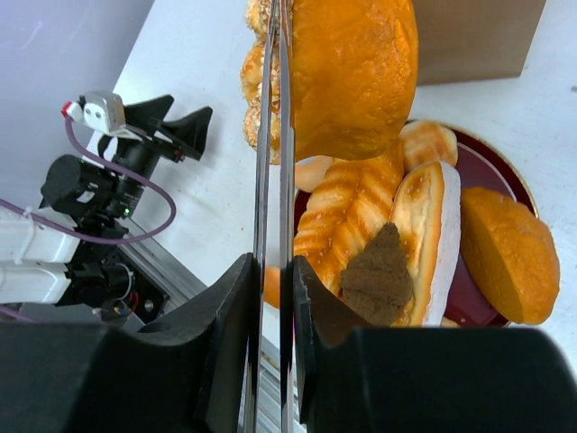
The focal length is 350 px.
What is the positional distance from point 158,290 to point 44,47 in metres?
0.484

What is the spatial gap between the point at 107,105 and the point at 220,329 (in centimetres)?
43.5

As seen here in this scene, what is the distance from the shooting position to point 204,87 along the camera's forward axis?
62.3cm

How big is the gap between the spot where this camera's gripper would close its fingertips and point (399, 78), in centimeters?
11.5

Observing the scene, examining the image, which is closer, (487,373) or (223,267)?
(487,373)

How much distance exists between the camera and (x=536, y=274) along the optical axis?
1.035ft

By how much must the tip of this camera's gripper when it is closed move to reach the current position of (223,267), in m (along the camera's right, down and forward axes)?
(-0.101, 0.058, 0.428)

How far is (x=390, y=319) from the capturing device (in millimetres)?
335

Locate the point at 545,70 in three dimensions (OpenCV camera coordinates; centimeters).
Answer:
(30.1, -17.7, 40.9)

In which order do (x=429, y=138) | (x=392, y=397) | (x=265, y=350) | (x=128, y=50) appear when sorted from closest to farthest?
(x=392, y=397), (x=429, y=138), (x=265, y=350), (x=128, y=50)

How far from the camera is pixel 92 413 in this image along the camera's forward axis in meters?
0.031

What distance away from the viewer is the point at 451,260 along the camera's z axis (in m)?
0.355

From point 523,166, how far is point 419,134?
131 millimetres

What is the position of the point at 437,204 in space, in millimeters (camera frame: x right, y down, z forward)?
(151, -18, 357)

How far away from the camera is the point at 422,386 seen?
3.1 centimetres

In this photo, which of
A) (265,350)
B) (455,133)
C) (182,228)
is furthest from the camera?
(182,228)

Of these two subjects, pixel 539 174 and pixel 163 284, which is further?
pixel 163 284

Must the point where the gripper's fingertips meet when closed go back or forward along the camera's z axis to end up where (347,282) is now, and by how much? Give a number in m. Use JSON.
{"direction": "forward", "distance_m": 0.190}

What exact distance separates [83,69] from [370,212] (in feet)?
2.158

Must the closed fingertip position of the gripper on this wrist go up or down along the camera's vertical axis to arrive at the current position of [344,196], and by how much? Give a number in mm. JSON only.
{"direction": "up", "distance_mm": 46}

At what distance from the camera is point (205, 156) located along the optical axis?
24.03 inches

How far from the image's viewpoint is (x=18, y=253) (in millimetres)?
431

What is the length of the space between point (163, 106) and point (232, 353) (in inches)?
22.68

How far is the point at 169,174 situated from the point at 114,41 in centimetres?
32.4

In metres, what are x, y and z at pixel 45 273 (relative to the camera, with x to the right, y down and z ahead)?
(-0.336, 0.072, 0.482)

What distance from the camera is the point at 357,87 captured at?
0.174m

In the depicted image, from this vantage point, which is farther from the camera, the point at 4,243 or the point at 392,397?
the point at 4,243
